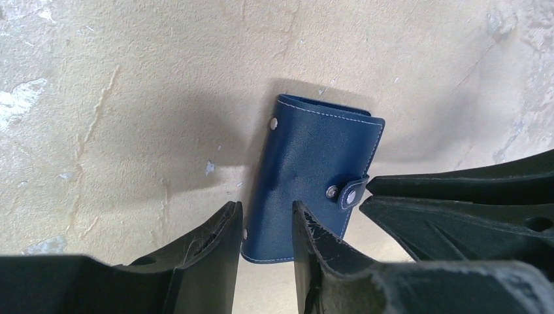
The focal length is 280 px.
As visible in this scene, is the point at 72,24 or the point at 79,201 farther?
the point at 79,201

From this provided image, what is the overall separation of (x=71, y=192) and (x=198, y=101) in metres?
0.071

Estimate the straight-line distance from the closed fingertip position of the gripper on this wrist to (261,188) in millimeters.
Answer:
22

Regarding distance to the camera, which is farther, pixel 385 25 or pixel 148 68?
pixel 385 25

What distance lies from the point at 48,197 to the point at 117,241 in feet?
0.128

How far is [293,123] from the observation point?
0.155m

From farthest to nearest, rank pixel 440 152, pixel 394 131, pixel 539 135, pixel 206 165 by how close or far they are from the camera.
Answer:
pixel 539 135 > pixel 440 152 > pixel 394 131 > pixel 206 165

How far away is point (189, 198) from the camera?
0.157m

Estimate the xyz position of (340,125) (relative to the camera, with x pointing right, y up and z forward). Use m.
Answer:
(0.035, 0.020, 0.169)

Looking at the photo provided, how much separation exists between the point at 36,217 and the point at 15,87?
0.190 ft

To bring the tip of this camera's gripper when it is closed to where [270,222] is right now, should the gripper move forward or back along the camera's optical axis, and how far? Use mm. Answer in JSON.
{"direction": "forward", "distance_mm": 26}

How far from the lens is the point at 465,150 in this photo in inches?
11.10

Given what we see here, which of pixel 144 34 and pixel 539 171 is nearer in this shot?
pixel 144 34

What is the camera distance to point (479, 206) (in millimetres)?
140

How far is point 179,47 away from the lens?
123 millimetres

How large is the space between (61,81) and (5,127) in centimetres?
2.7

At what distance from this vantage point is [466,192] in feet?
0.517

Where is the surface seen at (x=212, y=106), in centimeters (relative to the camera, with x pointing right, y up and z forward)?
(-3.4, 2.6, 14.1)

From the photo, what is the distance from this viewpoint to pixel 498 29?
22.3 centimetres

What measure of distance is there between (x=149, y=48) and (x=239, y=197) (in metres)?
0.094

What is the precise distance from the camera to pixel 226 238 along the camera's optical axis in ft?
0.331

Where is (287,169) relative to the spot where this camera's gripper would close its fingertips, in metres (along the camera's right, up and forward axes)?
(0.011, 0.019, 0.016)

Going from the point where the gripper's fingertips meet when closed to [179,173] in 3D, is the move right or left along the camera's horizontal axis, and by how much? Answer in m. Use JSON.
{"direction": "left", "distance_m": 0.046}

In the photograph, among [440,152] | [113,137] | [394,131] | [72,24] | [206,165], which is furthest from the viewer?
[440,152]

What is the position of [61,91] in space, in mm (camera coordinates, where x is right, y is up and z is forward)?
(-87, 27, 110)

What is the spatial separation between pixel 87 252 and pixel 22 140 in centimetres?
6.3

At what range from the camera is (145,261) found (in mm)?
70
